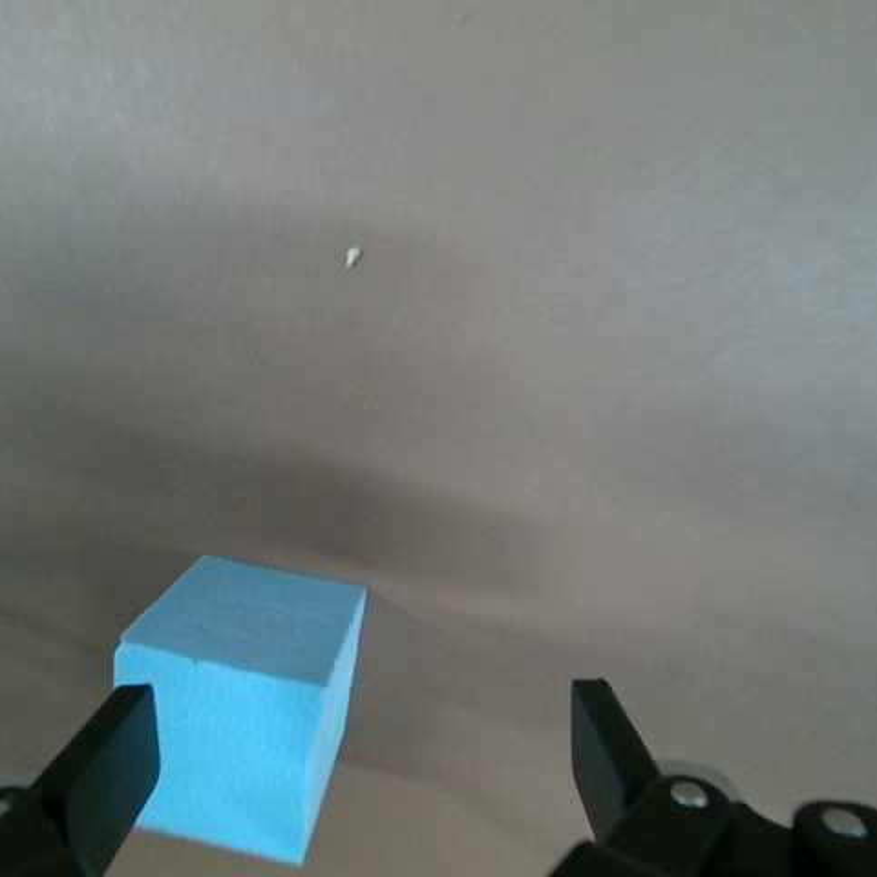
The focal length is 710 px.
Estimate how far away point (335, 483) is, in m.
0.232
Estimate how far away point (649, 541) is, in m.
0.225
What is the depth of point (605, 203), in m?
0.203
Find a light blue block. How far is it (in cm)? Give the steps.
Position in the image: (247, 649)
Endpoints: (199, 841), (255, 567)
Size in the image = sqrt((255 - 199)**2 + (841 - 567)**2) = 280 px
True size ~ 8.1 cm
Distance = focal length * true size / size in the image = 710 * 8.1 / 280 = 20.5 cm
